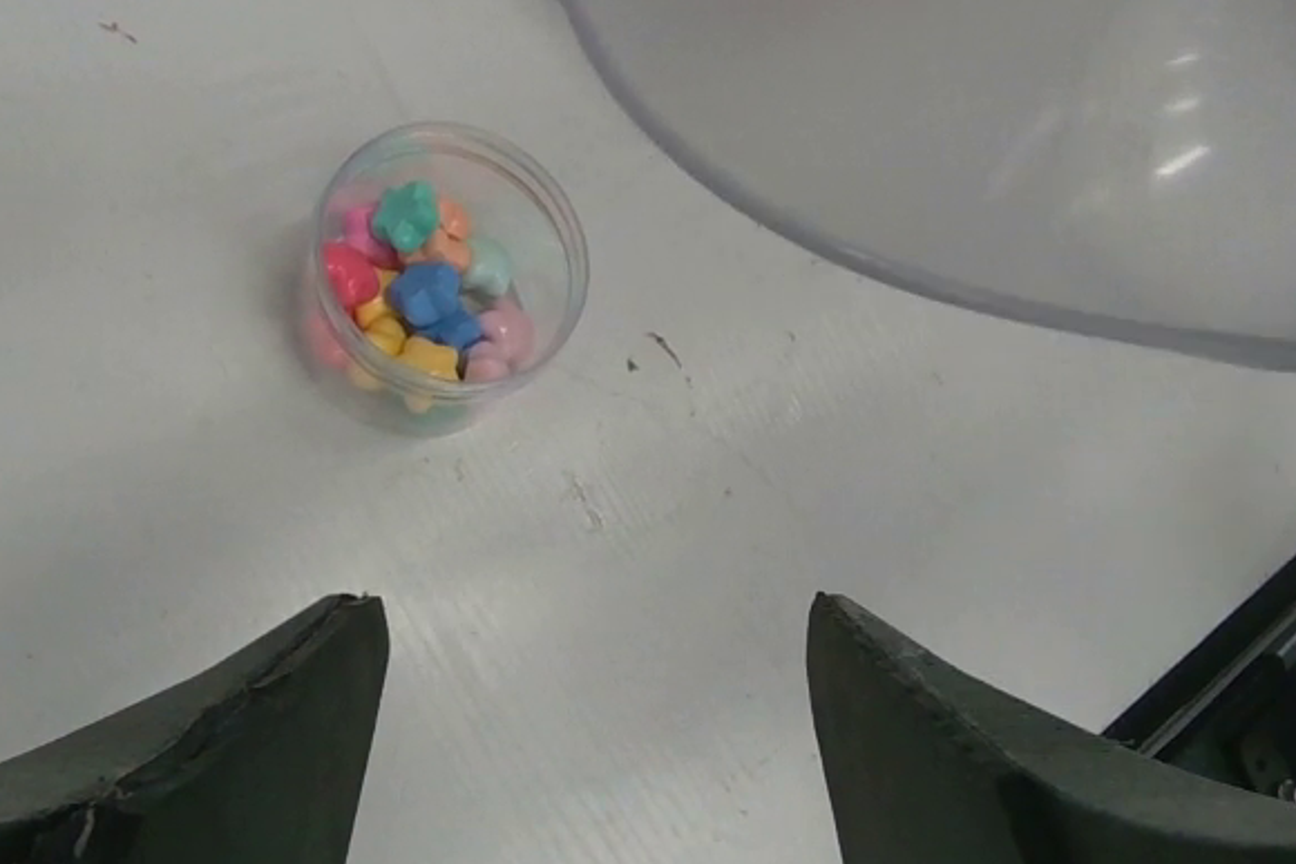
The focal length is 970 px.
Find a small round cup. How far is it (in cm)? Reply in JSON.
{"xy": [479, 170], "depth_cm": 30.3}
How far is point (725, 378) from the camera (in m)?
0.38
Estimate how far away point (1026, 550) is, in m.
0.42
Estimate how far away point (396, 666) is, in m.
0.32
